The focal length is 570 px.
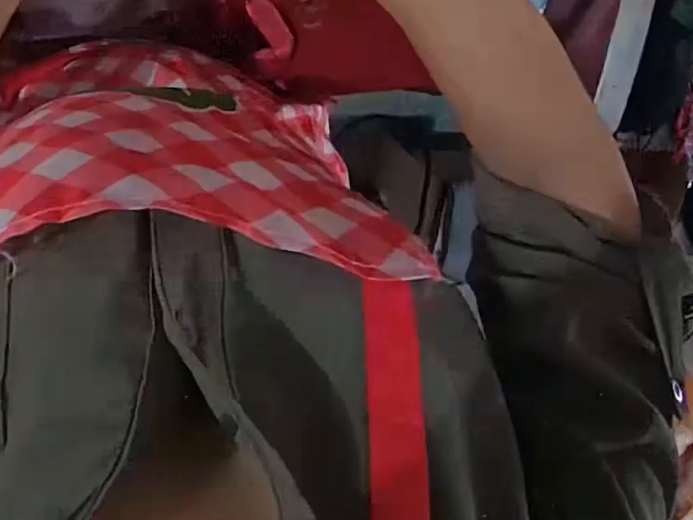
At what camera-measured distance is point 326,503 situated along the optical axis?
0.16 metres

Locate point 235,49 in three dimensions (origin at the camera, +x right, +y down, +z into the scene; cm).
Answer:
(-8.4, -16.7, 42.3)

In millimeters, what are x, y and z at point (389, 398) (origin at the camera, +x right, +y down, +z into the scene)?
(16, 44, 178)

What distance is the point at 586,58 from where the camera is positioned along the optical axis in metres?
0.61

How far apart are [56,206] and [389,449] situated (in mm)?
125

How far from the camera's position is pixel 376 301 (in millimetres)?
189

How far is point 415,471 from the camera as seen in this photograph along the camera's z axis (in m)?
0.17

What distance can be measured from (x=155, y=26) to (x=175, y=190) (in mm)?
282

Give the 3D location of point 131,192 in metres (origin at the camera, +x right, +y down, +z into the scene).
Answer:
(-0.062, -0.019, 0.155)

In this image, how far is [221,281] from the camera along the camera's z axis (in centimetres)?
18.1

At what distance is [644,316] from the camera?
0.707 feet

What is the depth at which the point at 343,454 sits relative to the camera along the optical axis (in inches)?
6.55

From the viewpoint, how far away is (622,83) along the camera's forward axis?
68.0cm

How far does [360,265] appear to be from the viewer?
0.19 m
